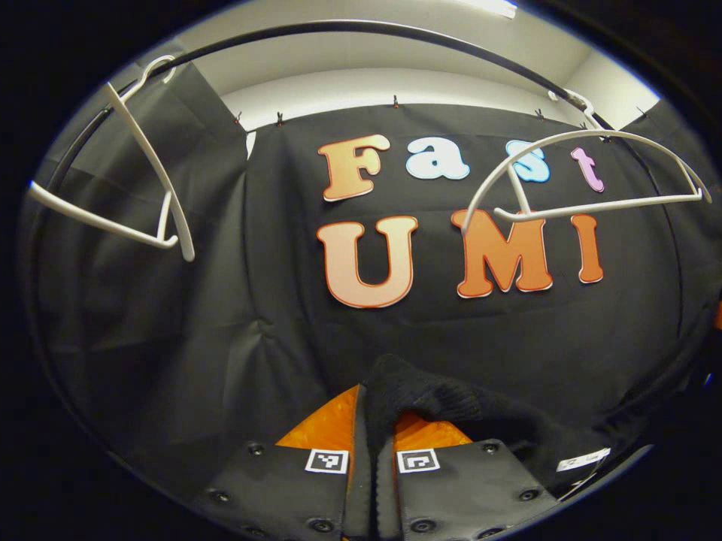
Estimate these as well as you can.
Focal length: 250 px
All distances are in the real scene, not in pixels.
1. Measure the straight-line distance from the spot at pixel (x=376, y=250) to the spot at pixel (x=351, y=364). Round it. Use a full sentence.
The distance of the spot at pixel (x=376, y=250) from the spot at pixel (x=351, y=364) is about 44 cm.
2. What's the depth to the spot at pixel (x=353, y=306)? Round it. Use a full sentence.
From where the picture was taken, the spot at pixel (x=353, y=306) is about 76 cm away.
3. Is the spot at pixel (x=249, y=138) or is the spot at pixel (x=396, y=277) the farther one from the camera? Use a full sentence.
Given the spot at pixel (x=249, y=138) and the spot at pixel (x=396, y=277), the farther one from the lens is the spot at pixel (x=249, y=138).
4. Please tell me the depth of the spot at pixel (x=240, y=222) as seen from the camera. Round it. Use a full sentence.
From the viewpoint of this photo, the spot at pixel (x=240, y=222) is 82 cm away.
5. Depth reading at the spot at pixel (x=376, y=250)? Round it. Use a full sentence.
The spot at pixel (x=376, y=250) lies at roughly 76 cm from the camera.
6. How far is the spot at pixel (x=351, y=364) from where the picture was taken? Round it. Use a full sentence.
The spot at pixel (x=351, y=364) sits 75 cm from the camera.
